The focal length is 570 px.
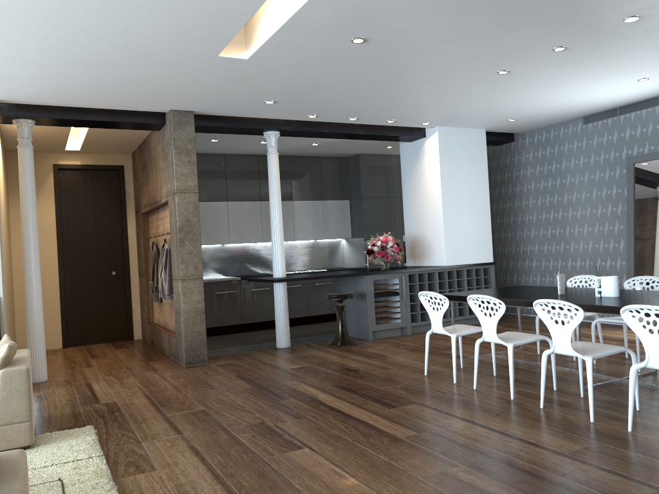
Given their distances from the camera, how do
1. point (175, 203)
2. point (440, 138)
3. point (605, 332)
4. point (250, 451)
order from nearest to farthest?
point (250, 451) < point (175, 203) < point (605, 332) < point (440, 138)

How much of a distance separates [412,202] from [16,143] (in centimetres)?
583

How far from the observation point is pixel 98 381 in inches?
242

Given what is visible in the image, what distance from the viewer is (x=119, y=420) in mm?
4564

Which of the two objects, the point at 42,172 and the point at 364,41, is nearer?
the point at 364,41

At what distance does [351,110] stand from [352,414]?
4.09m

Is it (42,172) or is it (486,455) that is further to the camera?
(42,172)

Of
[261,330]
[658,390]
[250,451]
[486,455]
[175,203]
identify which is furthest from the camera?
[261,330]

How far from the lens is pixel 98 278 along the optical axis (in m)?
9.00

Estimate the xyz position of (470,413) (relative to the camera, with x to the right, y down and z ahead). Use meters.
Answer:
(1.04, 1.24, 4.24)

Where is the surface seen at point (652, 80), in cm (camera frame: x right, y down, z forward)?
(368, -191, 651)

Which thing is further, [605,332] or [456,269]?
[456,269]

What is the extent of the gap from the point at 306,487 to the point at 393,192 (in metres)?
8.10

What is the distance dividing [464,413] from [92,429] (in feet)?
9.17

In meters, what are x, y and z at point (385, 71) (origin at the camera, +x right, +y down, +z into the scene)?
(0.55, -1.73, 5.63)

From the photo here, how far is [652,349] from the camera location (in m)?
3.50

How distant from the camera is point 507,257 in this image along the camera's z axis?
9.75m

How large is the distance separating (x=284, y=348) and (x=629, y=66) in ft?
16.9

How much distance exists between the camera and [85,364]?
23.7 ft

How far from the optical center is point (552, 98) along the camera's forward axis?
280 inches

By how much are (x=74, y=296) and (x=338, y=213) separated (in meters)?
4.70

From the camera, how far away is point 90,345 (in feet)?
29.0

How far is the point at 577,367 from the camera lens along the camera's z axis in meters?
5.51
